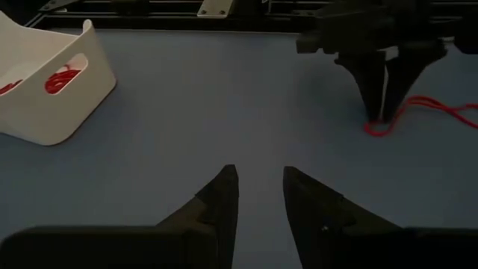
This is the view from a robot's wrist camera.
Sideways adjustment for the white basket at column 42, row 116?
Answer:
I'd say 0.210 m left.
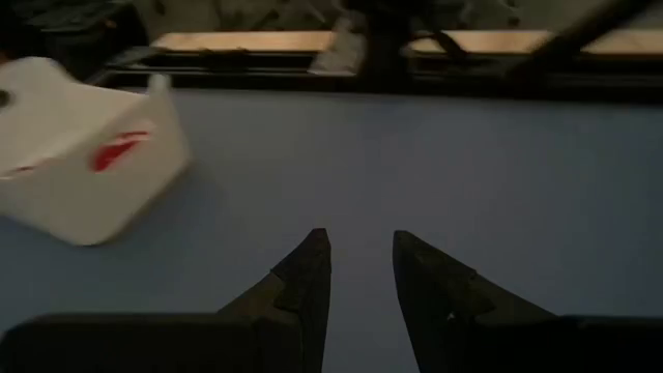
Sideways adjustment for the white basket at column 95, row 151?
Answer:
I'd say 0.172 m left.
